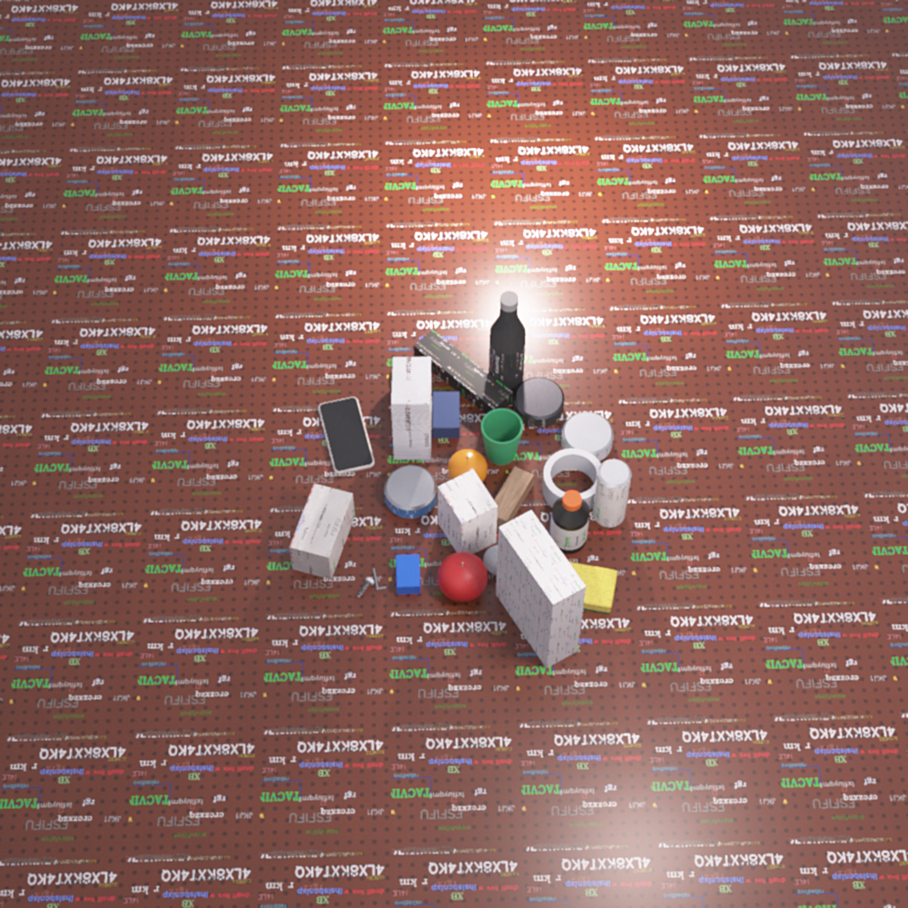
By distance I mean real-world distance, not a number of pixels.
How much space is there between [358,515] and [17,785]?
0.682 meters

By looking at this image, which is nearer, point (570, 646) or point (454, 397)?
point (570, 646)

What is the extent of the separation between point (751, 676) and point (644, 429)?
1.552 feet

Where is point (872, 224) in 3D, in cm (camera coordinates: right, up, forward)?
(75.4, 41.4, 330.6)

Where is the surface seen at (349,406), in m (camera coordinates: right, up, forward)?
(-0.177, 0.080, 3.092)

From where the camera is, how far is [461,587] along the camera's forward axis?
9.367 feet

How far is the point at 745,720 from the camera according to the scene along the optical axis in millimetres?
2802

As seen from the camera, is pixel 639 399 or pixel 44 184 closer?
pixel 639 399

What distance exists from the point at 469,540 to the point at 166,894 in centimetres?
71.4

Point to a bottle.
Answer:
(569, 522)

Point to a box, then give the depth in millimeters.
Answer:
(446, 415), 3052 millimeters

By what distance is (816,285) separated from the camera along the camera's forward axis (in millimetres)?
3234

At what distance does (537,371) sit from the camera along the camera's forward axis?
3.139m

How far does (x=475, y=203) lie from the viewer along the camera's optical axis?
3331mm

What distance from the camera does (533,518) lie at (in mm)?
2735

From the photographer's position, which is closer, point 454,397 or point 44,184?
point 454,397

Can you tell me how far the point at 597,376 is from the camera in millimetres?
3134

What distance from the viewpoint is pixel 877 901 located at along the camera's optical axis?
104.53 inches

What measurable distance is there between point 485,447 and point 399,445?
142 mm
